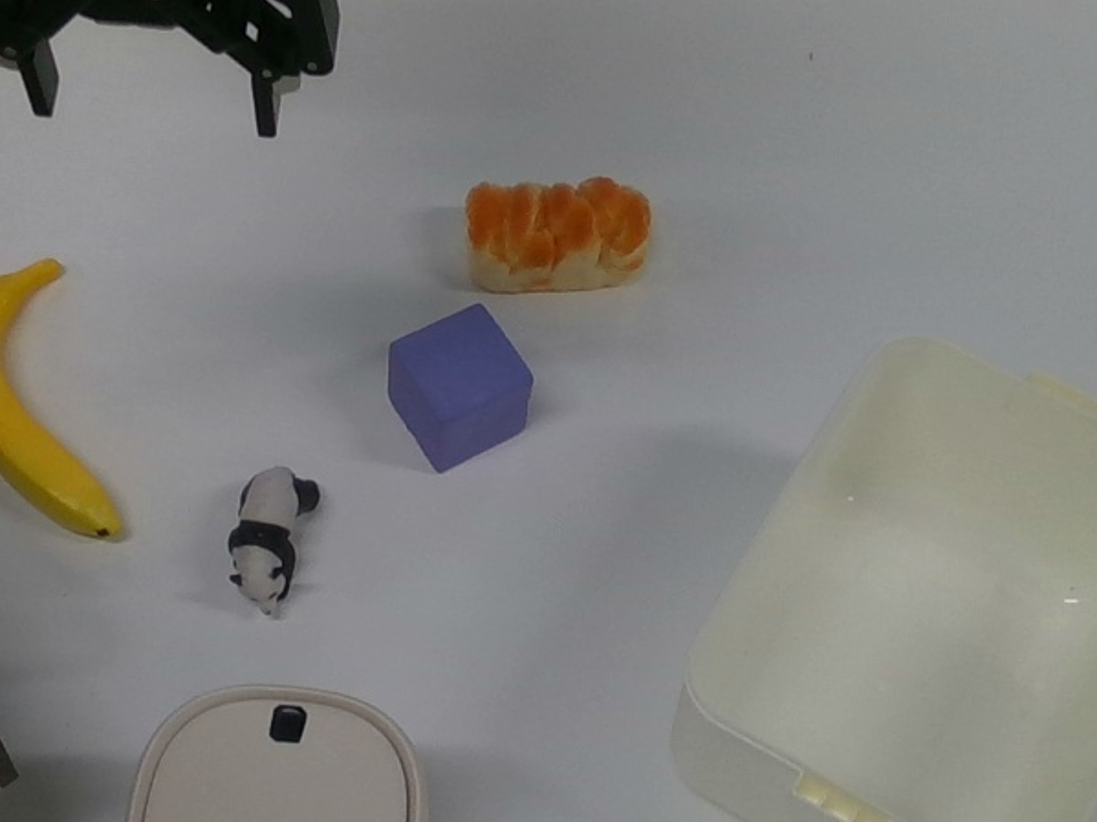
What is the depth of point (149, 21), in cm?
61.7
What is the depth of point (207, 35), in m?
0.613
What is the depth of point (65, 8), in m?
0.606
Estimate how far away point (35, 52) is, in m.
0.650
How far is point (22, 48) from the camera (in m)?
0.637
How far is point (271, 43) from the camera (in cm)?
63.4
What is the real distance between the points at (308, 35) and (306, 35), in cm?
0.1
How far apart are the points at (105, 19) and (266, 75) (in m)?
0.064
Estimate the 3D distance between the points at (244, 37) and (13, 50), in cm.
9.4
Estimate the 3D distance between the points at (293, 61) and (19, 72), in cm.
11.5
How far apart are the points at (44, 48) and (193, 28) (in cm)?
8.5
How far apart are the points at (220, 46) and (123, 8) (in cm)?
3.8
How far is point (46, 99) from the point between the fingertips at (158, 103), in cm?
4.5
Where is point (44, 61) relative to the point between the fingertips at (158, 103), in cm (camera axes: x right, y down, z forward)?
-4.3, -1.1, -2.0
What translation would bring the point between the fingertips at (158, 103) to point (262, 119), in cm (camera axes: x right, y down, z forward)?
4.5, 1.1, -1.5
